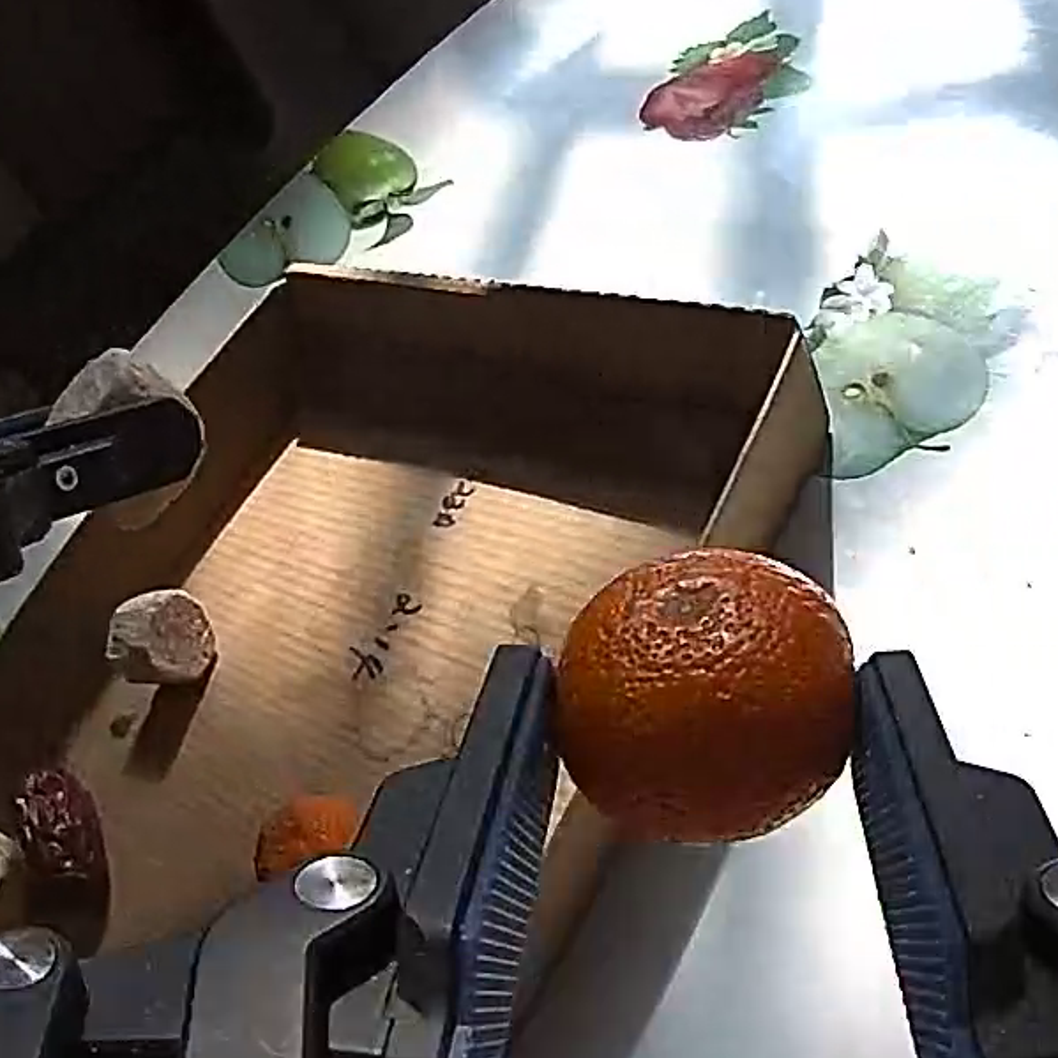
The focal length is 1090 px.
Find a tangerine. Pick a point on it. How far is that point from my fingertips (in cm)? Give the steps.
Where the fingertips would meet: at (702, 693), depth ≈ 12.9 cm
Tangerine: at (705, 686), depth ≈ 10.8 cm
Forward = object depth - fingertip depth = 10.8 - 12.9 = -2.1 cm
Right of the fingertips ≈ 0.0 cm
Down from the fingertips ≈ -0.7 cm
Distance = √(forward² + right² + down²) = √((-2.1)² + 0.0² + (-0.7)²) = 2.2 cm
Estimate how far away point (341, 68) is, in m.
1.959
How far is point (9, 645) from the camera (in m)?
0.283
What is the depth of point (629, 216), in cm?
37.6
